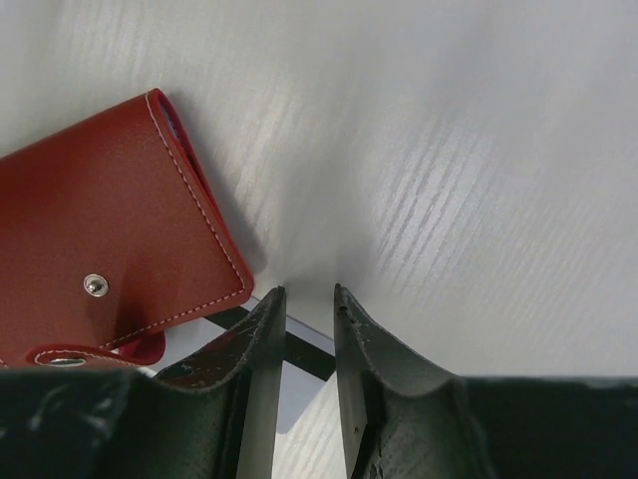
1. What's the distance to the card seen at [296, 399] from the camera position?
Approx. 0.169 m
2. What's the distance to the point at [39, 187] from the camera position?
Approx. 0.127 m
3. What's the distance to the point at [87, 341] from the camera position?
Approx. 0.146 m
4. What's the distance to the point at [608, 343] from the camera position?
Approx. 0.154 m
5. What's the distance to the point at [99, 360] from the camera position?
Approx. 0.131 m
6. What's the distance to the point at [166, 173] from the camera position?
Approx. 0.124 m
